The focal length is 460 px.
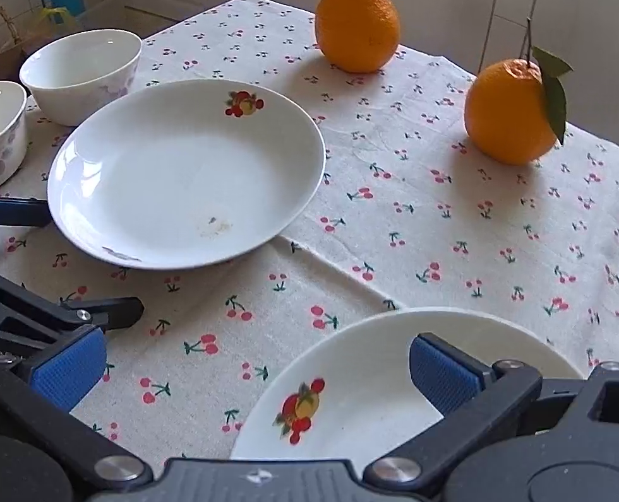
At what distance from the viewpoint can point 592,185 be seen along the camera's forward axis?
0.349m

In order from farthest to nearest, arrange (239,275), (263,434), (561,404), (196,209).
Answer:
(196,209), (239,275), (263,434), (561,404)

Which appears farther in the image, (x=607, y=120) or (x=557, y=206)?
(x=607, y=120)

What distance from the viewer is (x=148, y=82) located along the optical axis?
0.402 meters

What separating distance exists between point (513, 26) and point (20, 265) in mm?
1008

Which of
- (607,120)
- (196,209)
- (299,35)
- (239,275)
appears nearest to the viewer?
(239,275)

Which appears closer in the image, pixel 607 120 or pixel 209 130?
pixel 209 130

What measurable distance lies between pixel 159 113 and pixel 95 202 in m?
0.091

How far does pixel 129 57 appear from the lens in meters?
0.363

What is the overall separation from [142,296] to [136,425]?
0.080m

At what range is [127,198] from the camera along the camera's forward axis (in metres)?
0.307

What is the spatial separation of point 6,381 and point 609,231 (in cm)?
37.7

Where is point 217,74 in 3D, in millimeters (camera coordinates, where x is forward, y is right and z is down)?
(413, -84, -165)

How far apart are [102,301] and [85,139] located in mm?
143

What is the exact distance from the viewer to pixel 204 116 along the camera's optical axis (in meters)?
0.348

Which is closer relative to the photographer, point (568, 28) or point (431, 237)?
point (431, 237)

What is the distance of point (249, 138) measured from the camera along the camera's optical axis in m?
0.342

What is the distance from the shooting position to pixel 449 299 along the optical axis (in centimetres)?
27.2

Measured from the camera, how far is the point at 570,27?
2.583 feet

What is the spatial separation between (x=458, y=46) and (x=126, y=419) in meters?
1.052

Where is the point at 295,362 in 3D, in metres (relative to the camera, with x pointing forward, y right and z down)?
(0.198, -0.005, 0.048)

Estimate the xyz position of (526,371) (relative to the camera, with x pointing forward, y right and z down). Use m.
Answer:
(0.091, 0.047, 0.026)

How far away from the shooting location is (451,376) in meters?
0.107
